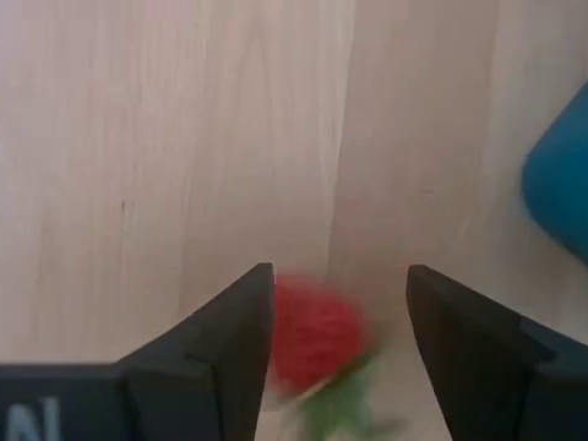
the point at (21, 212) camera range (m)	0.130
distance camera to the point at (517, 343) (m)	0.063
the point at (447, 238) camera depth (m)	0.138
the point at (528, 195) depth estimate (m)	0.134
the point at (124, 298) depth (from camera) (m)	0.133
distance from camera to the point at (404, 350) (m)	0.138
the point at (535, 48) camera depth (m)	0.137
